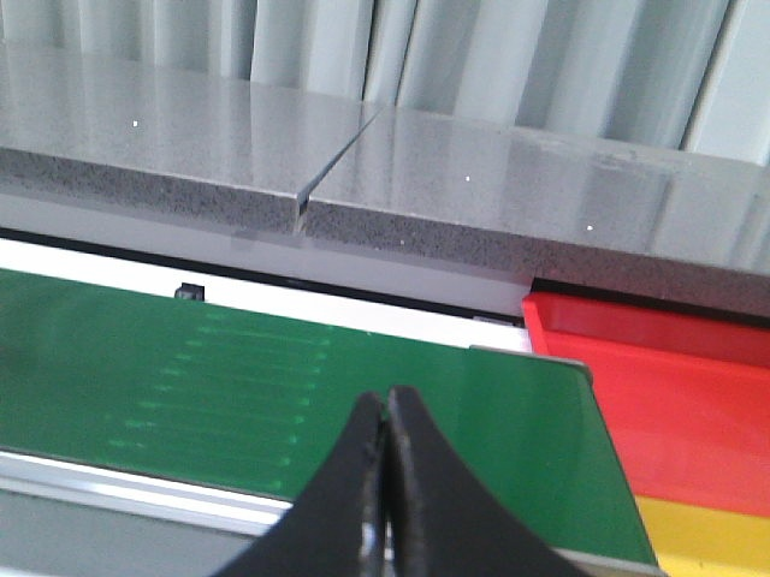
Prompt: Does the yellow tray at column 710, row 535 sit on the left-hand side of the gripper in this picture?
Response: no

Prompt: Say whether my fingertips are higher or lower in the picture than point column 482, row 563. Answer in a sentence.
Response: In the picture, the fingertips appear higher than point column 482, row 563.

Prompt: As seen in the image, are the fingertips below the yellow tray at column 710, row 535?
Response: No.

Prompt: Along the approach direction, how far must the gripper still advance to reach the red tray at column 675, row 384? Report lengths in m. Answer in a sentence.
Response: The along-axis distance from the fingertips to the red tray at column 675, row 384 works out to 0.328 m.

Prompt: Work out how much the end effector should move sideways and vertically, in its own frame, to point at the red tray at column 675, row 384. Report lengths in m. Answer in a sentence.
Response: In the end effector's frame, pointing the fingers straight at the red tray at column 675, row 384 calls for a shift of 0.242 m to the right and 0.186 m down.

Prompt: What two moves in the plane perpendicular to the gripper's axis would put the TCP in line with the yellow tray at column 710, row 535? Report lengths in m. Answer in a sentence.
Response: Aligning the claw with the yellow tray at column 710, row 535 in the gripper frame takes 0.176 m to the right and 0.175 m down.

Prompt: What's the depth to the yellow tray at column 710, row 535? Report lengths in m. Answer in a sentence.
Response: Along the camera's viewing axis, the yellow tray at column 710, row 535 is 0.323 m out.

